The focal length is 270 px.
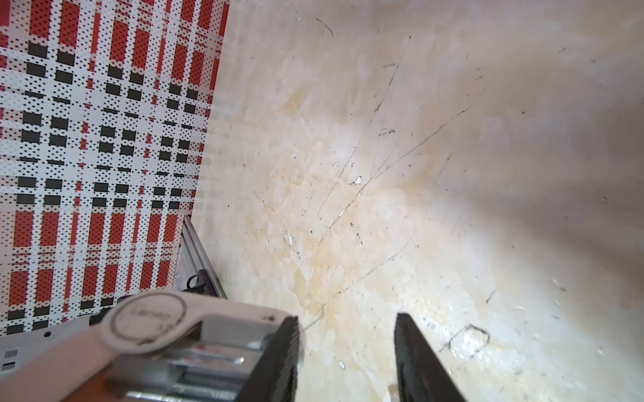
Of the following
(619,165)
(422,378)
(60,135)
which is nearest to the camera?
(422,378)

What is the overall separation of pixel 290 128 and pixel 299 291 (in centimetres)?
17.1

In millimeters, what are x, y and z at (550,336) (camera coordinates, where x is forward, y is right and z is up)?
(121, 106, -59)

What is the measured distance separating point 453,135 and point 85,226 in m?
0.739

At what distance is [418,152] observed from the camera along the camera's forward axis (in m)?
0.180

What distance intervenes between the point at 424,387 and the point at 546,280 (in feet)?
0.329

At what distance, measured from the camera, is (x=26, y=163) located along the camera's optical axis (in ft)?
1.750

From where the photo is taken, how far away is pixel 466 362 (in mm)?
152

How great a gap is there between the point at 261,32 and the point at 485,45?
0.363 m

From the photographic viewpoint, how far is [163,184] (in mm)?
668

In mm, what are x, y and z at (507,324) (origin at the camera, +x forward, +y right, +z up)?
(135, 95, -59)

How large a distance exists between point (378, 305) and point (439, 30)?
0.615 ft

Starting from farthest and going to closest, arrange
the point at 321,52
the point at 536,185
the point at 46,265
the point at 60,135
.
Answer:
1. the point at 46,265
2. the point at 60,135
3. the point at 321,52
4. the point at 536,185

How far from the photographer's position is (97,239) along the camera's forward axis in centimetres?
63.5

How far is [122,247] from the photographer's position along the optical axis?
66.8 centimetres

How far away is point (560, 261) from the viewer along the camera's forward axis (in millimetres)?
118

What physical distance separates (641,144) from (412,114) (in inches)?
4.53

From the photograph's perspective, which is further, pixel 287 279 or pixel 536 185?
pixel 287 279

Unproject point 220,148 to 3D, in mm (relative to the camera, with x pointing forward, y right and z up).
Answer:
(528, -191, 95)

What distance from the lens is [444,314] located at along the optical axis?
6.40 inches

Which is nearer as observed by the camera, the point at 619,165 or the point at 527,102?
the point at 619,165

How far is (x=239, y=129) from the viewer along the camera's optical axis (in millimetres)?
456

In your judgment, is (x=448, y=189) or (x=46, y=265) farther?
(x=46, y=265)
